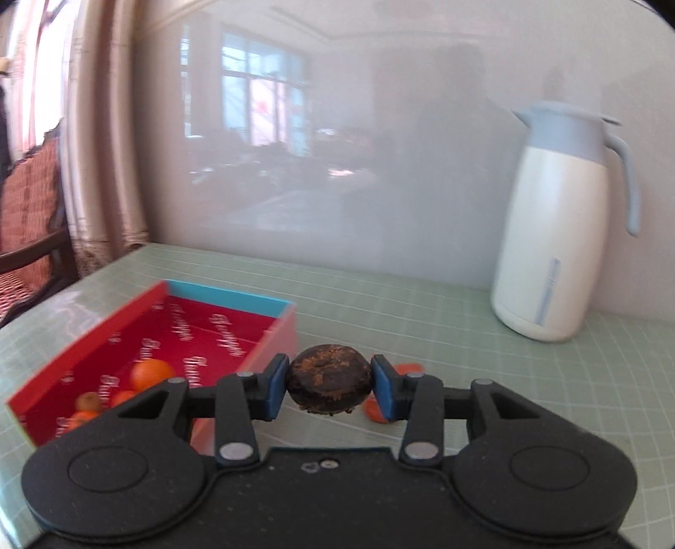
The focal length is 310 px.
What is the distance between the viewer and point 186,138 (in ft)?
1.78

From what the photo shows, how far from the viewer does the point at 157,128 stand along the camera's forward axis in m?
0.56

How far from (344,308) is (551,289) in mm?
246

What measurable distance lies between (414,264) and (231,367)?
31.2cm

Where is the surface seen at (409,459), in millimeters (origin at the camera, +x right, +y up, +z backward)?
(16, -34, -54)

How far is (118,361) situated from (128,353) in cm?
1.6

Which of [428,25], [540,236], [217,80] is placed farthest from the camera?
[217,80]

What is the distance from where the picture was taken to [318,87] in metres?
0.41

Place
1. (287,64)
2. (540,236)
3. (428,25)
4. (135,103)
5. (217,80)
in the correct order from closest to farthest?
(540,236) → (428,25) → (287,64) → (217,80) → (135,103)

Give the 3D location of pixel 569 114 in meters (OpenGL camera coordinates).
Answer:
(0.239, 0.173, -0.210)

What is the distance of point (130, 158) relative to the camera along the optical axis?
563mm

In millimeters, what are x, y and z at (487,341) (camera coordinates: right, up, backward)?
(176, -61, -318)

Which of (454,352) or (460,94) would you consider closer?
(454,352)

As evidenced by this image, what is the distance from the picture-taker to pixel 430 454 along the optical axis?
0.06 m

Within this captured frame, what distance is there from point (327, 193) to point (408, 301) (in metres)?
0.21

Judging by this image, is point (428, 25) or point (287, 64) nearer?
point (428, 25)

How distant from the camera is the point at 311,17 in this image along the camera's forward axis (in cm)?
36.1

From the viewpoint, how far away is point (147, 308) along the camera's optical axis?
304mm

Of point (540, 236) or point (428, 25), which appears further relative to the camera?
point (428, 25)

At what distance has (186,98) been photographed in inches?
19.86

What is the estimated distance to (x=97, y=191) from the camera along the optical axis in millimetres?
550

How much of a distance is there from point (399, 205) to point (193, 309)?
0.32 m

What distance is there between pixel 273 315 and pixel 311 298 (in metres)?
0.11
